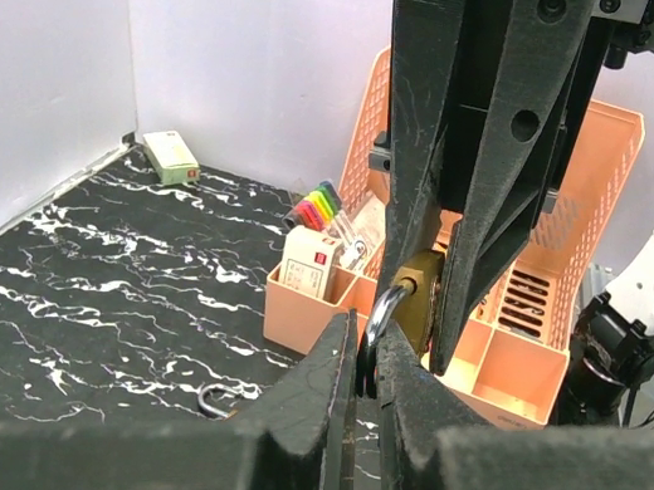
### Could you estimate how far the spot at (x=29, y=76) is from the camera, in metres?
0.75 metres

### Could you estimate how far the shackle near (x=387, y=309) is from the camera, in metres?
0.14 metres

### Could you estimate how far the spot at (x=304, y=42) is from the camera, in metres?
0.80 metres

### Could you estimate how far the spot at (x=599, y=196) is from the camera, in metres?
0.69 metres

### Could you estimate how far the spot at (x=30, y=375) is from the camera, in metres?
0.56 metres

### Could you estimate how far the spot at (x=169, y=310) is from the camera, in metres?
0.66 metres

